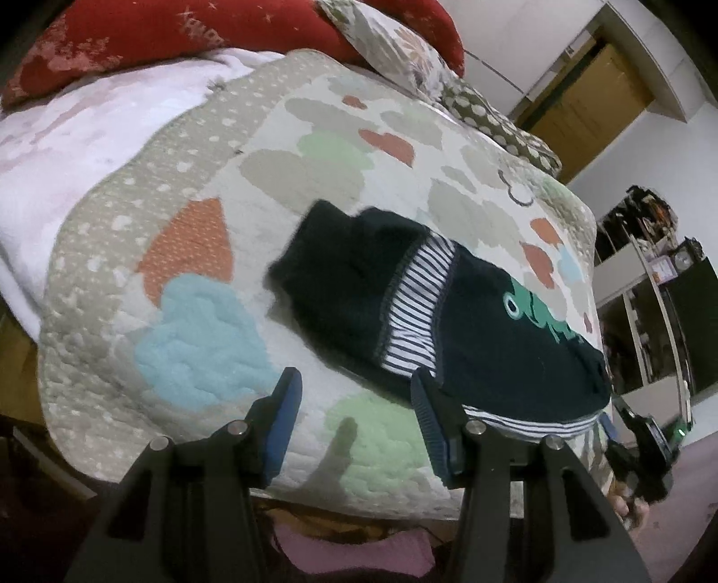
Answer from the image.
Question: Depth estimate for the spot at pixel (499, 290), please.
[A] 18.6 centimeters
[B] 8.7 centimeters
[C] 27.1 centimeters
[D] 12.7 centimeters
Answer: C

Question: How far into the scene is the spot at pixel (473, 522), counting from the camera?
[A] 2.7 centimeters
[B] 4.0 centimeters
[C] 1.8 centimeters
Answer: B

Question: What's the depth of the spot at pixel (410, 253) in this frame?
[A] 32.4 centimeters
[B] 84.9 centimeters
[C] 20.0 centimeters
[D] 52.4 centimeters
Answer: C

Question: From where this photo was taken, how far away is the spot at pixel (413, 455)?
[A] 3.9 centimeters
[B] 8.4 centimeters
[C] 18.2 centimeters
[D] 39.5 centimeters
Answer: C

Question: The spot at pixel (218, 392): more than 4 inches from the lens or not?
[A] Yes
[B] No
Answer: A

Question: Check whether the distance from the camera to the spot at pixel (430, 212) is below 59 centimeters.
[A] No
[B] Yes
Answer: B

